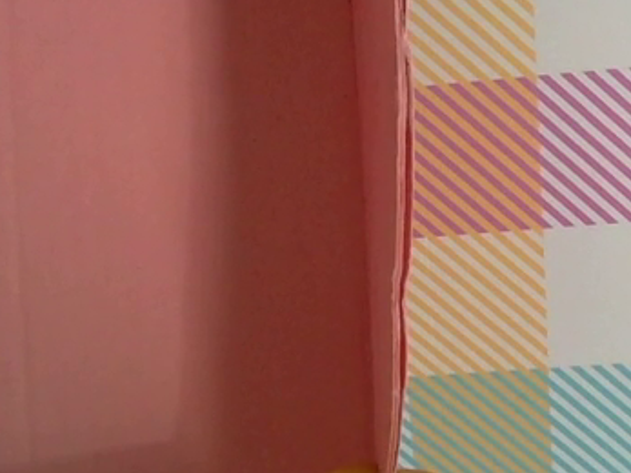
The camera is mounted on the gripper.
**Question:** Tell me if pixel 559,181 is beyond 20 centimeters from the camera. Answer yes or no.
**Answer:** yes

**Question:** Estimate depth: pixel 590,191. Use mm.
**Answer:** Measured from the camera, pixel 590,191 is 390 millimeters away.

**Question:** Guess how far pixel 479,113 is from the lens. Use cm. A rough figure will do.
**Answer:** In camera coordinates, pixel 479,113 has a depth of 39 centimeters.

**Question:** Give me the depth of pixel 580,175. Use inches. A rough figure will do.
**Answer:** The camera is separated from pixel 580,175 by 15 inches.

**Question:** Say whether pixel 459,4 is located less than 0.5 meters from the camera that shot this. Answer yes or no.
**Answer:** yes

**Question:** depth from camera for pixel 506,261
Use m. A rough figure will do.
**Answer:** Pixel 506,261 appears at a camera distance of 0.41 meters.

